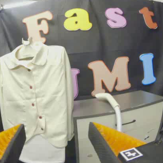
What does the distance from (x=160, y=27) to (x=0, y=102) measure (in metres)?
1.572

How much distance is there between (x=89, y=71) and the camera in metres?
1.033

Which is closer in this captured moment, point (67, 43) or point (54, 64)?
point (54, 64)

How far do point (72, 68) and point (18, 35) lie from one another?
0.589 m

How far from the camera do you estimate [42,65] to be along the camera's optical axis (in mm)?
642

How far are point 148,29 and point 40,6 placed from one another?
1046 millimetres

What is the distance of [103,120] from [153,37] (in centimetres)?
99.3

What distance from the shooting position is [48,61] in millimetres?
656

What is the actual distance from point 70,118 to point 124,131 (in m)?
0.321

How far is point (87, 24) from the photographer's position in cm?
99.8

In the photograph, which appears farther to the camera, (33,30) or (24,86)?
(33,30)

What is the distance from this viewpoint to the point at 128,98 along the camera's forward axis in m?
0.794

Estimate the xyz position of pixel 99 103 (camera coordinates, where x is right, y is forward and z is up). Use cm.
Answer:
(11.7, 79.3, -15.9)

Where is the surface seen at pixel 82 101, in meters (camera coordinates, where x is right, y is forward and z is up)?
(0.013, 0.890, -0.162)

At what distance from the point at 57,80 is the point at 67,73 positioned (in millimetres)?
72

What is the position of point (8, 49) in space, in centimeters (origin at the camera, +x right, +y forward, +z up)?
(-61.9, 94.8, 31.1)

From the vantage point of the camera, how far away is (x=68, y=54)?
0.995m

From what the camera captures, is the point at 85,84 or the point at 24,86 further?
the point at 85,84

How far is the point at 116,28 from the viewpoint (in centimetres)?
101.7

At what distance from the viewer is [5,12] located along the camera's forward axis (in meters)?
0.935

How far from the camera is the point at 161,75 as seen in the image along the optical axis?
1063 millimetres
